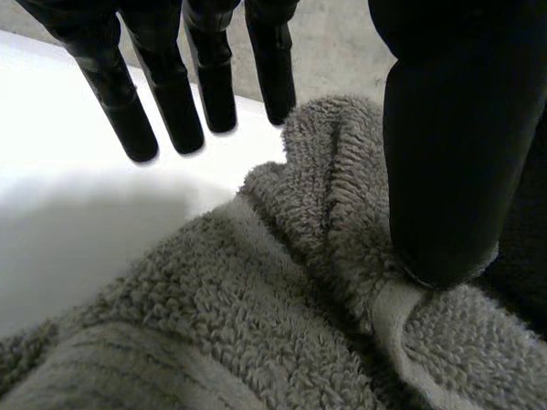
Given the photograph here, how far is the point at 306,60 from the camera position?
0.690 meters

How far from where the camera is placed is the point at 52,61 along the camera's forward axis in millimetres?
479

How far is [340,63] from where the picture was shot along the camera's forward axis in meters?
0.710

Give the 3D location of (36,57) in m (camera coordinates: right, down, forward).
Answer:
(-0.319, -0.199, 0.478)

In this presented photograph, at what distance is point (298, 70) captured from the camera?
693 mm

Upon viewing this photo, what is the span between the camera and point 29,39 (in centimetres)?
54.0

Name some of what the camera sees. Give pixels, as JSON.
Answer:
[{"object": "towel", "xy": [254, 321]}]

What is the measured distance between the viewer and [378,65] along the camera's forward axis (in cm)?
73.4

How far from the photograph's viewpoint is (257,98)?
69.1cm

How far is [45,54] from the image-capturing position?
0.502 meters

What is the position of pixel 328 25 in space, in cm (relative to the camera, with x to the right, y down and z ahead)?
(10.3, -33.7, 67.0)
